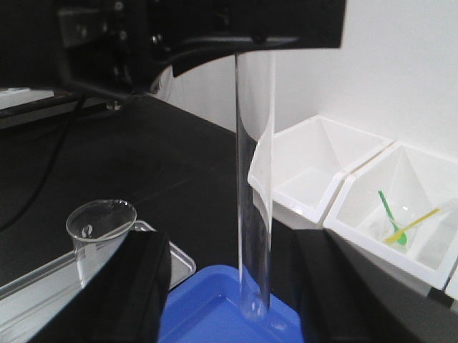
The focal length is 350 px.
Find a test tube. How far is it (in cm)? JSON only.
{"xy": [255, 67], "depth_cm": 13.6}
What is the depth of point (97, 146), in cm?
78.7
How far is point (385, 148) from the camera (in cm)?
60.3
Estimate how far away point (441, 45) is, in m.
0.541
